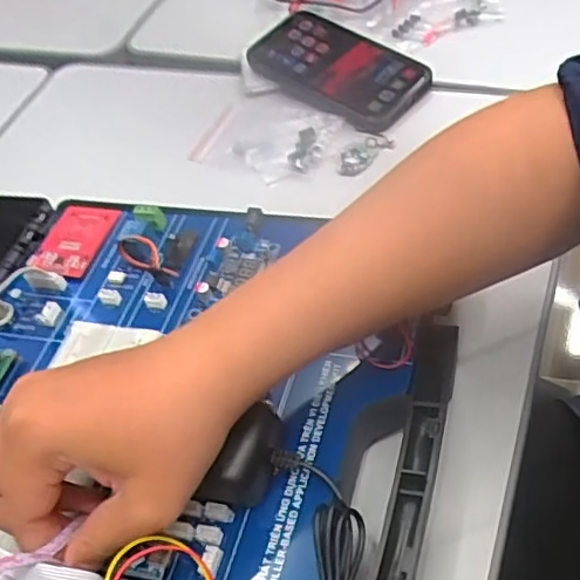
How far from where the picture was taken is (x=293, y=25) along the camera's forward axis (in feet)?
2.035

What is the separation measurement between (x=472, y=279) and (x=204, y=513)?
17.3 centimetres

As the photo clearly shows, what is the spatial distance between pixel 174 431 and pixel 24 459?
0.055 meters

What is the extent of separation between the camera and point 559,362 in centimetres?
105.1

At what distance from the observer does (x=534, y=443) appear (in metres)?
0.488

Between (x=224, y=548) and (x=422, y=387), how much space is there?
0.435 ft

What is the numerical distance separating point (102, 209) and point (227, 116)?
16.5 cm

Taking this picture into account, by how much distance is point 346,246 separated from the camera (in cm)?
29.6

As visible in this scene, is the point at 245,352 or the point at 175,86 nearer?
the point at 245,352

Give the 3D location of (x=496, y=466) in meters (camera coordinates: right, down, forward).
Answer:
(0.112, 0.096, 0.334)

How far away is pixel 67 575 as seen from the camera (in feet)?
0.883

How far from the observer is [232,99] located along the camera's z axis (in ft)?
2.011

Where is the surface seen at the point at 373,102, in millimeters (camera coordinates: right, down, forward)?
(69, -146, 550)

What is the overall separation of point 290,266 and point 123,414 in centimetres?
9.7

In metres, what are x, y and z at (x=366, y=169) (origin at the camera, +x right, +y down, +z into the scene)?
(0.061, -0.090, 0.522)

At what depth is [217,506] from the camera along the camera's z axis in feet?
1.034

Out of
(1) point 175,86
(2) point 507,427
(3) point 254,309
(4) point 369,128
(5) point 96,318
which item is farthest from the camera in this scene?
(1) point 175,86

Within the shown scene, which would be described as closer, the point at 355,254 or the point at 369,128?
the point at 355,254

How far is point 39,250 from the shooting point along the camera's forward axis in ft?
1.527

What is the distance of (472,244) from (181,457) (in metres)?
0.157

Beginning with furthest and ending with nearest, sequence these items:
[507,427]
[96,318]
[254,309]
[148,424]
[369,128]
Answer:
[369,128] > [96,318] > [507,427] > [254,309] > [148,424]

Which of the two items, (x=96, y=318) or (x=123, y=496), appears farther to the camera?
(x=96, y=318)

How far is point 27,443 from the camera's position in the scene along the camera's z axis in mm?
257
